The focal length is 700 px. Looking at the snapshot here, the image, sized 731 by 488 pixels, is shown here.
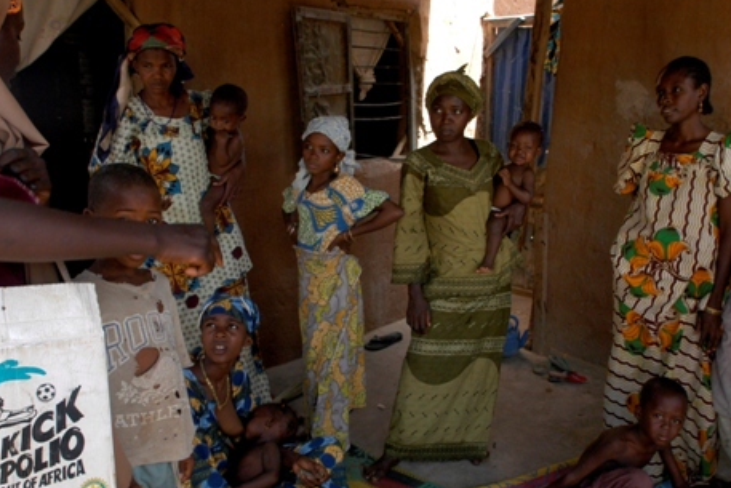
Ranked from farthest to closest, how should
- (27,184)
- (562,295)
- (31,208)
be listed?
(562,295)
(27,184)
(31,208)

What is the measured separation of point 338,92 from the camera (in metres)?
5.04

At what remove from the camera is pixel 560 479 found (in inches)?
121

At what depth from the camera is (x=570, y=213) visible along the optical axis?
187 inches

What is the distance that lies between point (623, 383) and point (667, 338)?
348mm

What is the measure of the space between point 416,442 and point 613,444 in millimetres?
998

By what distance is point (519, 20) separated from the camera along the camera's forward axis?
8.20 meters

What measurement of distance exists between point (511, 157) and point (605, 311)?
162 centimetres

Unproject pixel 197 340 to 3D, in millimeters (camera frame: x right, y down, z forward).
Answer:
(-905, 521, 3782)

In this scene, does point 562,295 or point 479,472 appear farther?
point 562,295

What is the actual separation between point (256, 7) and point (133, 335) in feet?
9.89

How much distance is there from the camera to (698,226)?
121 inches

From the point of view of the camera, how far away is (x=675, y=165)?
3.09 metres

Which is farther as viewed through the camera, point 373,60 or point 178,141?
point 373,60

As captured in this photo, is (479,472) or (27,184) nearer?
(27,184)

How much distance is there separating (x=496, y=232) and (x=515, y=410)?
4.67ft

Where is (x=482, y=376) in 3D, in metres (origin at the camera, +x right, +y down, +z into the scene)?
(0.61, 0.69, 3.58)

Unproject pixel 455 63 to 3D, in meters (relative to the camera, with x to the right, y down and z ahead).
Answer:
(1.05, -2.10, 8.18)

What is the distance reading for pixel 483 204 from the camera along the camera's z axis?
3.35 meters

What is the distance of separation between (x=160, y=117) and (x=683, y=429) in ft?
9.96

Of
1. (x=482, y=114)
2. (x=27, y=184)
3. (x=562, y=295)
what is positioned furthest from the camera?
(x=482, y=114)

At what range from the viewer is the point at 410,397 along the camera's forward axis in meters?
3.52

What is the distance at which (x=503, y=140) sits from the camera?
8.41 metres
